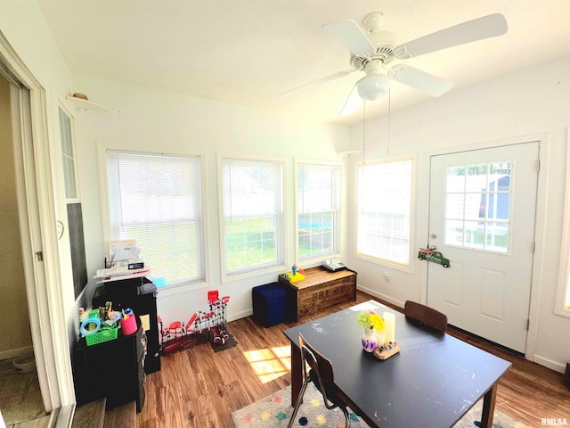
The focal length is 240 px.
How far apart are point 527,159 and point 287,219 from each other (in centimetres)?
248

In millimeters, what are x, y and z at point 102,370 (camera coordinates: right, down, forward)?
(-1235, 1060, 1653)

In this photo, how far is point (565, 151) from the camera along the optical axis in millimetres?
1974

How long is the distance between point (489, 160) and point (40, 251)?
11.8 feet

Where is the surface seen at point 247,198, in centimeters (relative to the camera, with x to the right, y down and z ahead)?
(-47, -20, 305)

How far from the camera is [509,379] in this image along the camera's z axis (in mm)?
2029

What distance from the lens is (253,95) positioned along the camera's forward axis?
2.61 m

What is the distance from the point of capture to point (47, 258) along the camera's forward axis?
53.6 inches

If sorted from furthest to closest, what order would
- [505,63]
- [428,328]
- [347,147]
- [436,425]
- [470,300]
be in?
[347,147], [470,300], [505,63], [428,328], [436,425]

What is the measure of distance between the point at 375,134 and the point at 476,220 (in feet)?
5.45

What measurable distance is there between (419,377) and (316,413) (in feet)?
2.88

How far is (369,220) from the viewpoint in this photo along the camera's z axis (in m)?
3.68

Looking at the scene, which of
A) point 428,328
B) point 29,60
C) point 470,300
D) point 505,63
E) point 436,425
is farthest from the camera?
point 470,300

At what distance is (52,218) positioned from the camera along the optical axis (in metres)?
1.38

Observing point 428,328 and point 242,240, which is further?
point 242,240

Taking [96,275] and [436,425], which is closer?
[436,425]

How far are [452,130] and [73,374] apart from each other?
12.7ft

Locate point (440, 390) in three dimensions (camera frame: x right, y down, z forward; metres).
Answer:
(0.75, 0.84, 1.17)

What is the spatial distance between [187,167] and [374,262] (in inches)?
112

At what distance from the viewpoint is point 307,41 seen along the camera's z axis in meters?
1.70

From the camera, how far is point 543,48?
5.94ft

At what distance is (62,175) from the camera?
64.5 inches

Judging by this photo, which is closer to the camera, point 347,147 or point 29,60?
point 29,60
